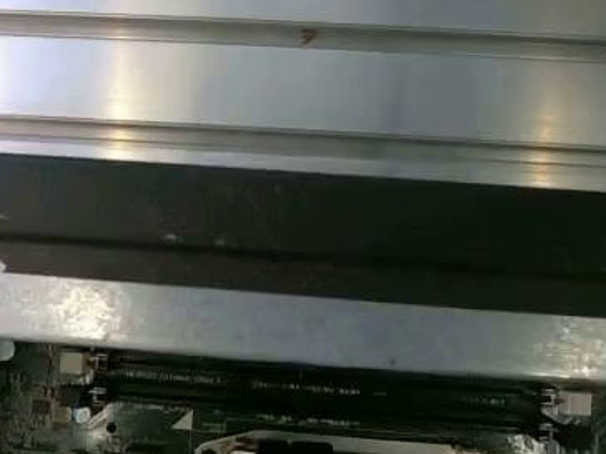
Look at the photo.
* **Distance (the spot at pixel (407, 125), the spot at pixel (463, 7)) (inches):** 2
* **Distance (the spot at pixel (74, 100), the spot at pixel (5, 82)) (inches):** 1
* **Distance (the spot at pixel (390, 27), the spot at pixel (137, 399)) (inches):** 6
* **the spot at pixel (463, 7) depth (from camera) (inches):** 9
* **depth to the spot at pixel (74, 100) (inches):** 9
